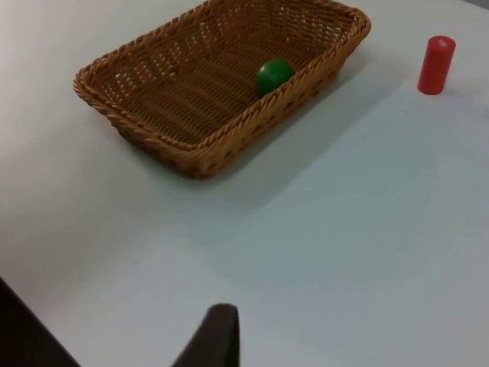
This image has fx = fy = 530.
Sanity check: how long is the cylinder really? Roughly is fine.

approx. 7 centimetres

How wide should I open the fingers to get around the cylinder? Roughly is fine.

approx. 3 centimetres

Nearer to camera: the basket, or the cylinder?

the basket

What's the depth to the ball? Roughly is fine.

approx. 56 centimetres

